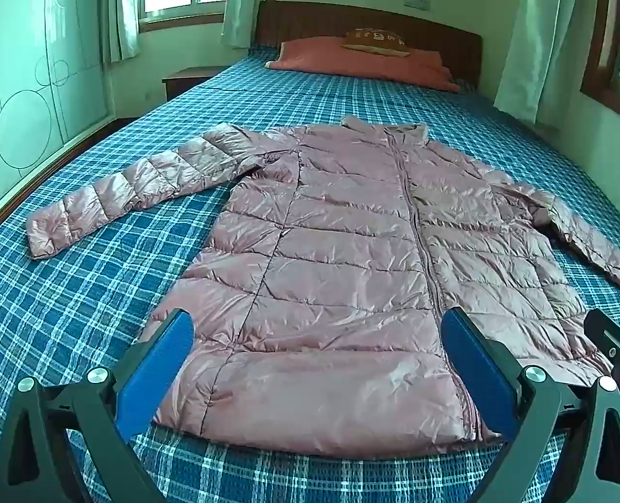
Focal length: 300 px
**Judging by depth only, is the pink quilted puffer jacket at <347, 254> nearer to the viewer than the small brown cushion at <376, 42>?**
Yes.

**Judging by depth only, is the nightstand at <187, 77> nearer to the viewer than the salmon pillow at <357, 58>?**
No.

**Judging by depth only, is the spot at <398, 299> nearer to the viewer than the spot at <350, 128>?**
Yes.

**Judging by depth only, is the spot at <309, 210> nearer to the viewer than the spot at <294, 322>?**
No.

